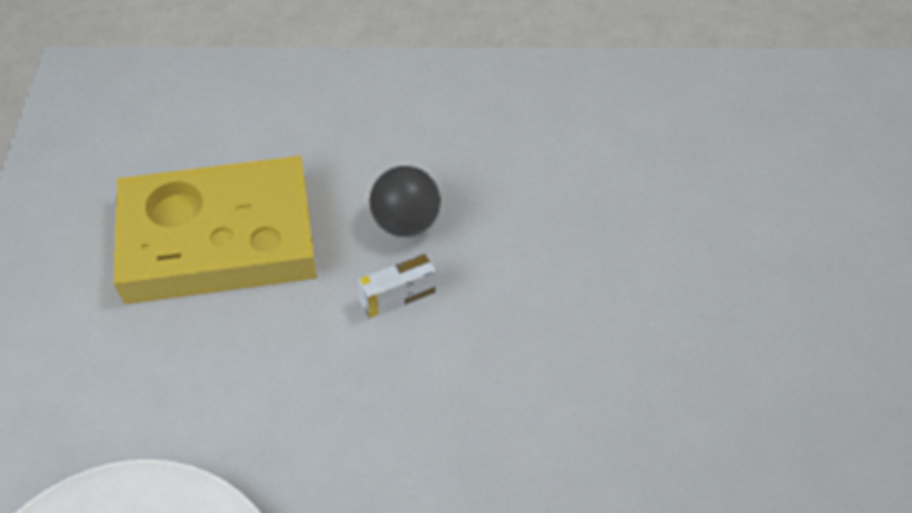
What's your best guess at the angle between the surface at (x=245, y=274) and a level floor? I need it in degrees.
roughly 88 degrees

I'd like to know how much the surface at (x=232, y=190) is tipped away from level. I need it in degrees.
roughly 0 degrees

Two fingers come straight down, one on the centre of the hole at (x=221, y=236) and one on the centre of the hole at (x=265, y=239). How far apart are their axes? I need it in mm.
roughly 39 mm

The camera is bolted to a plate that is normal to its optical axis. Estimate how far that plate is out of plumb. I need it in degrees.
roughly 56 degrees

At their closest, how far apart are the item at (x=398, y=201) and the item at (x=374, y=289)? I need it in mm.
roughly 29 mm

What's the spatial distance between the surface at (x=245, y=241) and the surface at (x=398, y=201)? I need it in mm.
roughly 141 mm

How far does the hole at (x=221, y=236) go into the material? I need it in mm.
roughly 5 mm

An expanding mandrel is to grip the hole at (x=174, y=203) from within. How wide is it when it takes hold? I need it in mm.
roughly 53 mm

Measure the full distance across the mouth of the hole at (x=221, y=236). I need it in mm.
roughly 21 mm

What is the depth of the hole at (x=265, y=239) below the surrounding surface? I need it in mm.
roughly 6 mm

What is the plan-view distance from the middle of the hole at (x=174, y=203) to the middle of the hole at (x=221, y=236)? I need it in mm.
roughly 61 mm

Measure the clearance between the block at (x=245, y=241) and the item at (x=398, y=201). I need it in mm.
roughly 56 mm

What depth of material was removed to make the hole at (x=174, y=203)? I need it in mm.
roughly 20 mm

